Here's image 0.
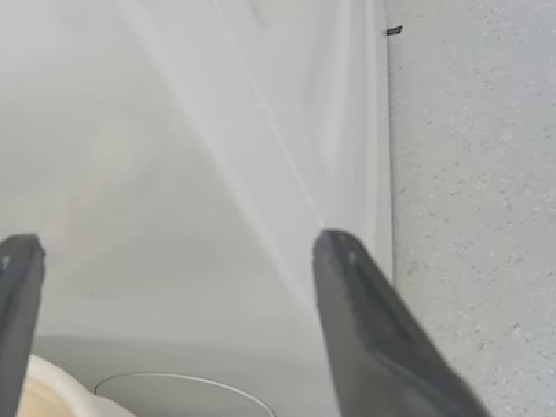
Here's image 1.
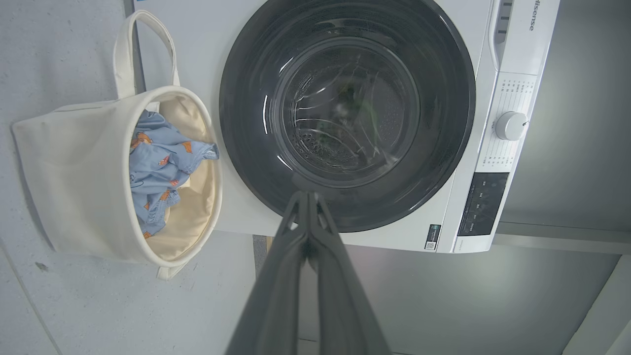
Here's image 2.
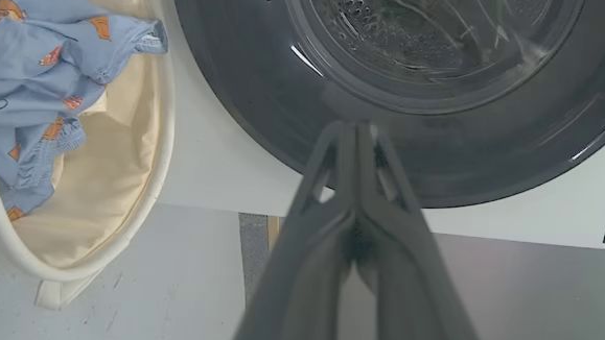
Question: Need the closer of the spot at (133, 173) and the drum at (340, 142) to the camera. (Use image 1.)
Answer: The spot at (133, 173)

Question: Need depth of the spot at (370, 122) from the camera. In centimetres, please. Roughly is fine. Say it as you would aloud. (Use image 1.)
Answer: Fifty-one centimetres

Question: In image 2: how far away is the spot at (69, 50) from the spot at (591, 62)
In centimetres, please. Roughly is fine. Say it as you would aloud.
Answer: Forty-four centimetres

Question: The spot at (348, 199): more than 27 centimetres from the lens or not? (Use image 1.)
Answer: Yep

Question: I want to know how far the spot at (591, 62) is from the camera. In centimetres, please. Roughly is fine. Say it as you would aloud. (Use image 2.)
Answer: Forty-four centimetres

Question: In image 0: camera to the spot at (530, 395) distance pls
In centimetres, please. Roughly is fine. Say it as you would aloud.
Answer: Forty-five centimetres

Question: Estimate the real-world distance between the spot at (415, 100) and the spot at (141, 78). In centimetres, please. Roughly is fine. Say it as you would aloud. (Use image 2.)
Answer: Twenty-nine centimetres

